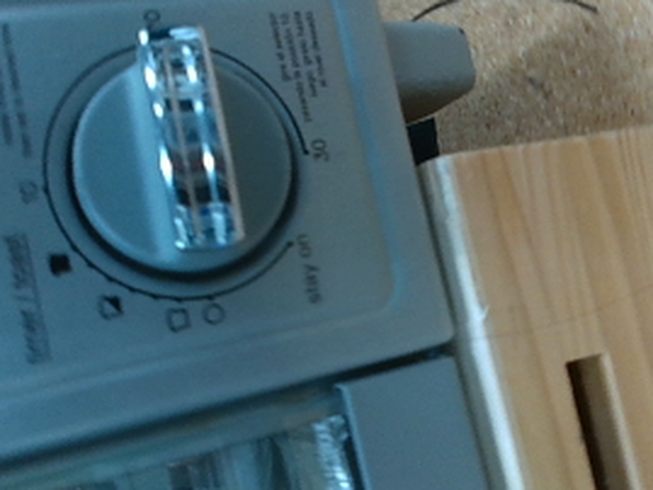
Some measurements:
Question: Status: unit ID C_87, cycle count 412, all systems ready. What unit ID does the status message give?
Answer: C_87

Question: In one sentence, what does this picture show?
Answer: It shows a close-up of a toaster oven's grey control panel with a round timer knob, next to a light wooden object with a slot in it.

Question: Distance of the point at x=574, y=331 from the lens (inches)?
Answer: 5.7

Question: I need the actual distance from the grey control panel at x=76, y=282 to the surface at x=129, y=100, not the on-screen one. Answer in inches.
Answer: 1.2

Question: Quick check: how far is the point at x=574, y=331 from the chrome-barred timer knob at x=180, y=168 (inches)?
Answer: 3.3

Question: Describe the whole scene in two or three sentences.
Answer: A grey appliance panel fills much of the view, with a round dial that has a shiny metallic bar across it and printed markings around it. To the right is a piece of light wood with a dark slot, and a speckled tan surface is visible behind it. Part of a glass-like, reflective area shows along the bottom edge.

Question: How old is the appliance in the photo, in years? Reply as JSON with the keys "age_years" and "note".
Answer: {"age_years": null, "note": "The appliance's age can't be told from the photo."}

